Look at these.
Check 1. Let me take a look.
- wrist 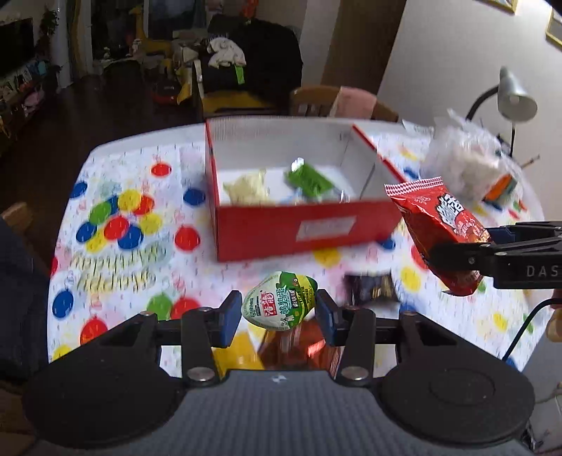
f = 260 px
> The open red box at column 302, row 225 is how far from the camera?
Around 31.9 centimetres
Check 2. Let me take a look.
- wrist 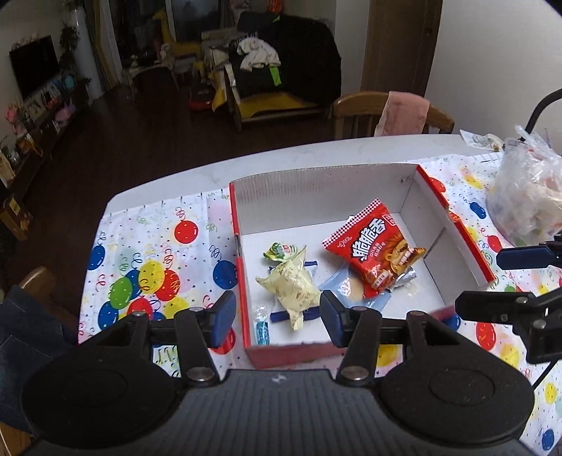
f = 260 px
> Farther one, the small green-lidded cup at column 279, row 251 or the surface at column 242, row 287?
The small green-lidded cup at column 279, row 251
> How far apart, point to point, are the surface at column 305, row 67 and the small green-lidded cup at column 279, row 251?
Around 172.1 centimetres
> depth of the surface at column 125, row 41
Around 290.3 centimetres
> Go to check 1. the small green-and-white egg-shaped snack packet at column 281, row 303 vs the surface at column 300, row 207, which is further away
The surface at column 300, row 207
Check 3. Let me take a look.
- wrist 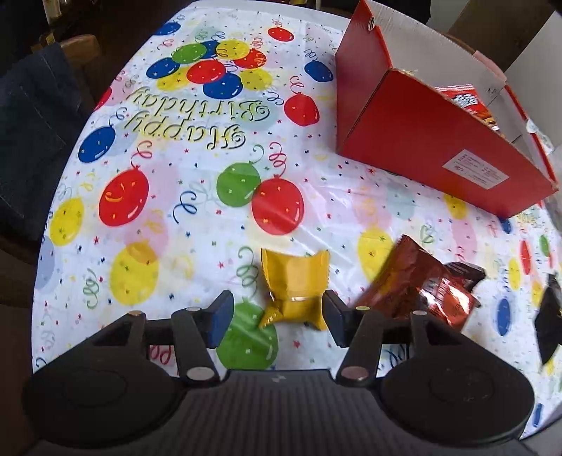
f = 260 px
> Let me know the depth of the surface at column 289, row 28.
Around 32.6 centimetres
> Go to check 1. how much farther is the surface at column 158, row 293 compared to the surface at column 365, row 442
Around 26.5 centimetres
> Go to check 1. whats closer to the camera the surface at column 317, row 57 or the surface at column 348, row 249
The surface at column 348, row 249
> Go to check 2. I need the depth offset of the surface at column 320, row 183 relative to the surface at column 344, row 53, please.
Around -134.8 centimetres
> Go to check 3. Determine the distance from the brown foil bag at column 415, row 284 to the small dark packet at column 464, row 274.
Around 6.4 centimetres
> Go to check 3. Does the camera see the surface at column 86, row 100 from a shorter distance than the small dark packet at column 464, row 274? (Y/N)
N
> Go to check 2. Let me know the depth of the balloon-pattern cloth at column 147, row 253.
Around 38.5 centimetres
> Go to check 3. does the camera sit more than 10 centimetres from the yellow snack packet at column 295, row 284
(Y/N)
Y
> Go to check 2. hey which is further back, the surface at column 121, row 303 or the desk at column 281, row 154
The desk at column 281, row 154
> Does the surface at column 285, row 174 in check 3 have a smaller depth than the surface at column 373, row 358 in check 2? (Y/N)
N
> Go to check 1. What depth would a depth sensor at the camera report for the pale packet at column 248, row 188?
Around 36.1 centimetres
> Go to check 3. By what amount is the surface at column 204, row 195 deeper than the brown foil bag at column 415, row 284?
Around 3.7 centimetres
